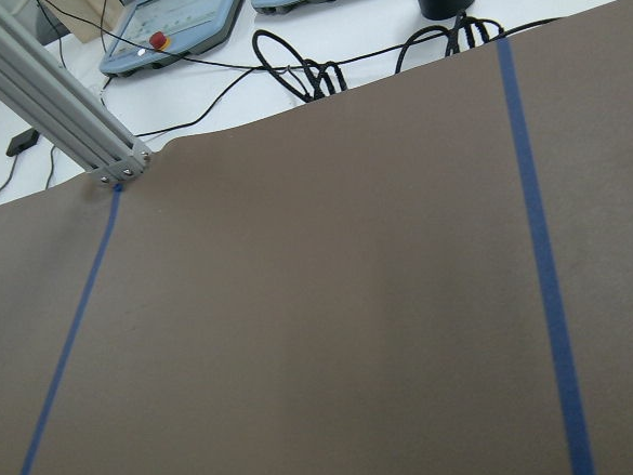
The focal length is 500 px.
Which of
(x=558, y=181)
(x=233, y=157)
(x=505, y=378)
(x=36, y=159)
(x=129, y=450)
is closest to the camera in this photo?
(x=505, y=378)

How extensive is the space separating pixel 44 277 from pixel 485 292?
0.445 meters

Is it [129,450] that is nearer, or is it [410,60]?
[129,450]

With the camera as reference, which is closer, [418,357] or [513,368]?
[513,368]

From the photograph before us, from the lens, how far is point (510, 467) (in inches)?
10.04

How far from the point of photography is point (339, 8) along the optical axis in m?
0.747

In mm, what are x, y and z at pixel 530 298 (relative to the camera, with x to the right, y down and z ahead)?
(127, 36, 296)

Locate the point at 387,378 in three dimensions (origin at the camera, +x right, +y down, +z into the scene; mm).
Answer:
(44, 87, 308)

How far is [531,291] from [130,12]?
40.65 inches

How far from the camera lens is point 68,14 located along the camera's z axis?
3.554 feet

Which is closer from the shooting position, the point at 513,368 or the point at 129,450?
the point at 513,368

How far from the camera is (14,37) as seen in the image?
0.424 meters

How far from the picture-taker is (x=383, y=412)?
298 millimetres

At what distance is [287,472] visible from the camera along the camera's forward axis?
30.4cm

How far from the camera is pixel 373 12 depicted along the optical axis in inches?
27.70

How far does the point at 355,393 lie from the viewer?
0.312 meters

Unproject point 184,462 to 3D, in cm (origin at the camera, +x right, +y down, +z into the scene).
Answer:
(-9.0, 15.3, 33.7)

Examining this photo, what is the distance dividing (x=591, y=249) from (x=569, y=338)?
5.7cm

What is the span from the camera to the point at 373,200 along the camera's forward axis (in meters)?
0.386

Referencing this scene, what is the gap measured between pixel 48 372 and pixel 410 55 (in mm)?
514

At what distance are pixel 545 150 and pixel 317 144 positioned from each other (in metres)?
0.190

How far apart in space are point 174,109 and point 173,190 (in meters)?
0.349

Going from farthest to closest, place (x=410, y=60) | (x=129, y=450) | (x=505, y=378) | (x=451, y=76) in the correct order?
(x=410, y=60)
(x=451, y=76)
(x=129, y=450)
(x=505, y=378)
